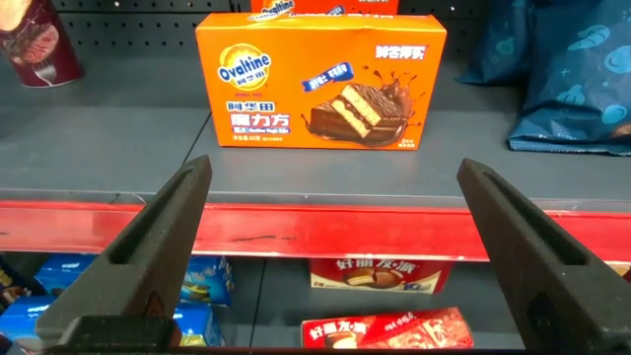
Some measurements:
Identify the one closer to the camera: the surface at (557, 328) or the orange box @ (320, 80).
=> The surface at (557, 328) is in front.
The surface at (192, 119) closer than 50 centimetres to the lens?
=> yes
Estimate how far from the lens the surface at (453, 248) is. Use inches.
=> Close to 9 inches.
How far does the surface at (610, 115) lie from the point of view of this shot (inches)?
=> I'd estimate 10 inches.
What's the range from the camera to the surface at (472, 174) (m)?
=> Maybe 0.11 metres.
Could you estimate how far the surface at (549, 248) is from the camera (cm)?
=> The surface at (549, 248) sits about 8 centimetres away.
